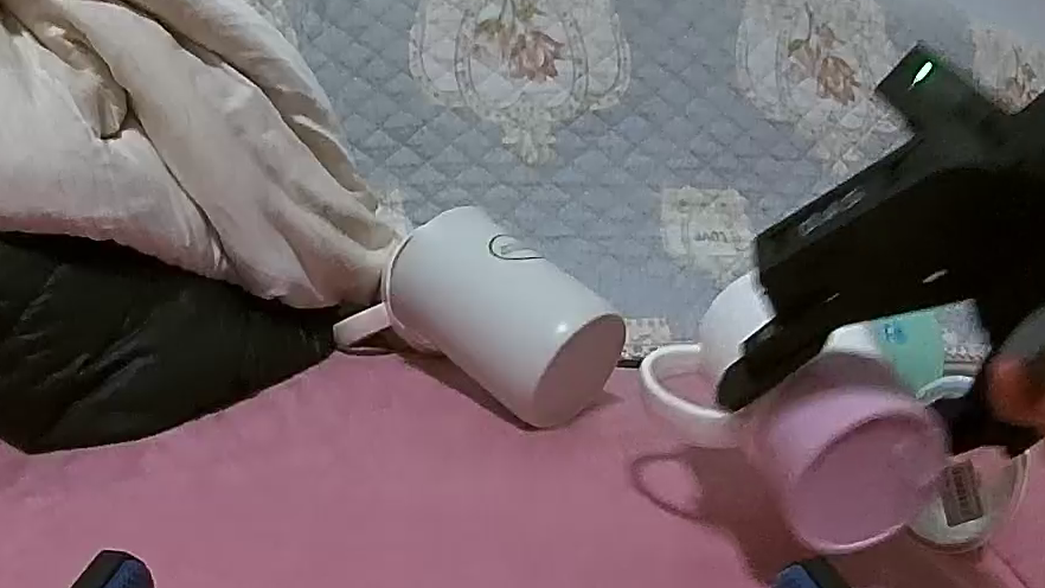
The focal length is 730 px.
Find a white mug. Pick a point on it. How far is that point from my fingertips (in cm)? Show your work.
Where the fingertips would meet: pixel (454, 536), depth ≈ 13.1 cm
White mug: pixel (470, 296), depth ≈ 37.1 cm
Ahead = object depth − fingertip depth = 37.1 − 13.1 = 24.0 cm
Right of the fingertips ≈ 0.8 cm
Down from the fingertips ≈ -6.0 cm
Total distance = √(ahead² + right² + down²) = √(24.0² + 0.8² + (-6.0)²) = 24.8 cm
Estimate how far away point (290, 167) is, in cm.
39.3
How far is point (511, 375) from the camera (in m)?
0.36
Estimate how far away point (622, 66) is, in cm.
58.7
